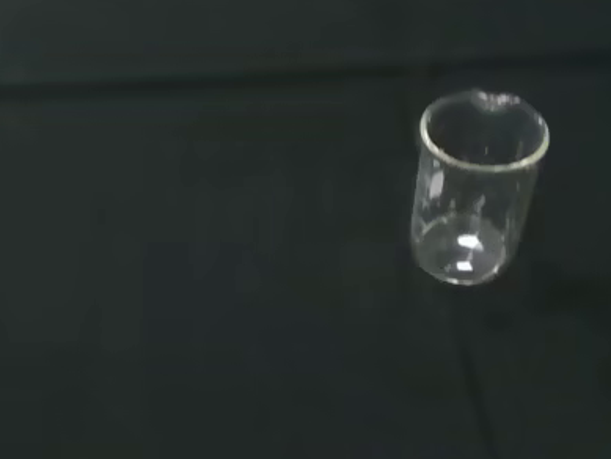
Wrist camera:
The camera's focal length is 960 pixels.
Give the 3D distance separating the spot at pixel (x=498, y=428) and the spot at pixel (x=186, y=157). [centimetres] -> Approximately 27.6 centimetres.
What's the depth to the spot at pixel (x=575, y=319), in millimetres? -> Approximately 563 millimetres.
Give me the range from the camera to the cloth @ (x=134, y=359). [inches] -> Approximately 21.2 inches.
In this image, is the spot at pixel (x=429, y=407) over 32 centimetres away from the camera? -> Yes.
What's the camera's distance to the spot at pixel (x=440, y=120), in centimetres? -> Approximately 54.2 centimetres.
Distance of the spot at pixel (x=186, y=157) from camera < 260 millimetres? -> No.
